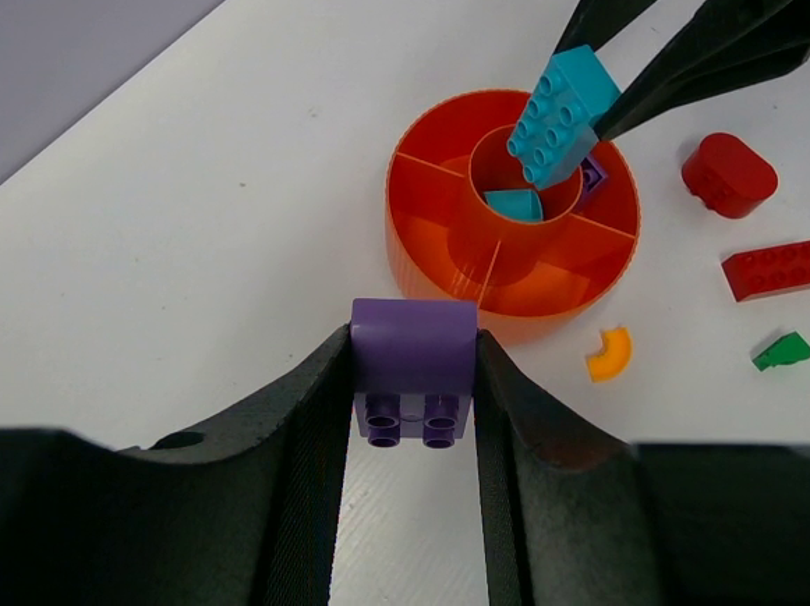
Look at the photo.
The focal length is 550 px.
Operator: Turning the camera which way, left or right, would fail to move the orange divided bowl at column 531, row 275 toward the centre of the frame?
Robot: left
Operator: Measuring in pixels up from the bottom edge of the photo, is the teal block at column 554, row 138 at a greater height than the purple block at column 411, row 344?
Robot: yes
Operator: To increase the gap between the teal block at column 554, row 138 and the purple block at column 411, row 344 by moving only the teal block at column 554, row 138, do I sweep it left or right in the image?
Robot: right
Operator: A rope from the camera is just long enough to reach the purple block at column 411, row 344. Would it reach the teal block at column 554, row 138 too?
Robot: no
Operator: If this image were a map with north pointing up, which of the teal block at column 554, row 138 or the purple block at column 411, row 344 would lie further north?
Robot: the teal block
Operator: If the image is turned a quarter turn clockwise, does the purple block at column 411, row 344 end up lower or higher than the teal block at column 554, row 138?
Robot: higher
